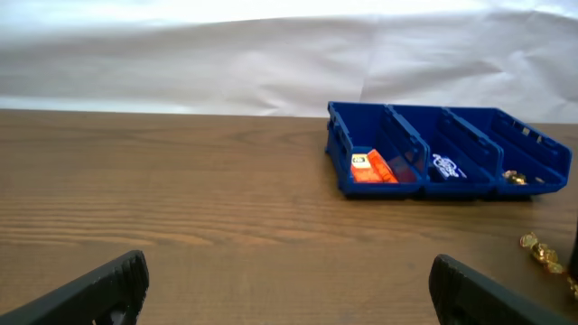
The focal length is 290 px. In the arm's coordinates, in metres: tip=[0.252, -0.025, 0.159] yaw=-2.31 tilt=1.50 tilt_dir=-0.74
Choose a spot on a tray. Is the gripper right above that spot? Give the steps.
Tray: at (403, 135)
Spot straight below the gripper: below the image
Error right in the image ≈ 0.154 m
Error up in the image ≈ 0.318 m
Image right, in the arm's axes = (cos(yaw), sin(yaw)) = (cos(-2.31), sin(-2.31)) = (-0.674, -0.739)
Image up, in the arm's axes = (-sin(yaw), cos(yaw)) = (0.739, -0.674)
Move = error right * image right + error up * image up = 0.154 * (-0.674, -0.739) + 0.318 * (0.739, -0.674) = (0.131, -0.328) m
Goal = tip + move = (0.252, -0.025) + (0.131, -0.328) = (0.383, -0.353) m
Distance to move = sqrt(0.131^2 + (-0.328)^2) = 0.353 m
Lined up (within 0.02 m)? 0.353 >= 0.02, so no
